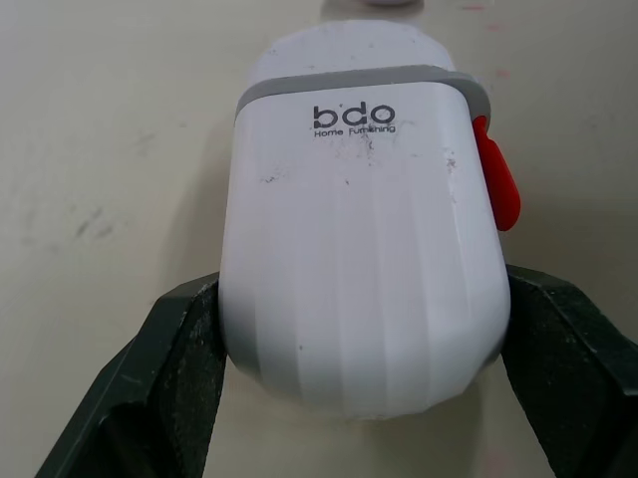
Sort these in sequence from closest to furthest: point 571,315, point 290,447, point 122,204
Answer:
point 571,315
point 290,447
point 122,204

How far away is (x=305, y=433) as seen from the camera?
0.09 meters

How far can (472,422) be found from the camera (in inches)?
3.32

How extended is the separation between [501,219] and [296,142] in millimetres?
56

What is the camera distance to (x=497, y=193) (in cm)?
10.1

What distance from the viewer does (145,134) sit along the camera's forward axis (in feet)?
0.54

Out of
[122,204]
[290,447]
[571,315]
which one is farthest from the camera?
[122,204]

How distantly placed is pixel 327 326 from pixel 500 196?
0.06m

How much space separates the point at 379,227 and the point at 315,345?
27 millimetres

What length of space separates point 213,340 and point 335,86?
0.07 meters

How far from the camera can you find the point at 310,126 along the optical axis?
0.307 feet

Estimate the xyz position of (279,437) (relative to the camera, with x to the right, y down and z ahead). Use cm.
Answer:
(-0.9, 4.4, 8.7)

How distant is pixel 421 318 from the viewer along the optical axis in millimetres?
71

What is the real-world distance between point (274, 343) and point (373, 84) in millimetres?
67

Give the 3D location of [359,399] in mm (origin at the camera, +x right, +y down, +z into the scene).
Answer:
(7, 29, 71)

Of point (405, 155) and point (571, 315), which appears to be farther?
point (405, 155)

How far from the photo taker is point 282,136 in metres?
0.10

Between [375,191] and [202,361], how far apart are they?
49mm

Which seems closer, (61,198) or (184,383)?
(184,383)

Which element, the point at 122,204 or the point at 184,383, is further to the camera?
the point at 122,204

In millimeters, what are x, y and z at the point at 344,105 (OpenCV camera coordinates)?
(6, -33, 95)

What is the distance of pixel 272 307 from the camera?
7.6cm

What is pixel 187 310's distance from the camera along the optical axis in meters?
0.07
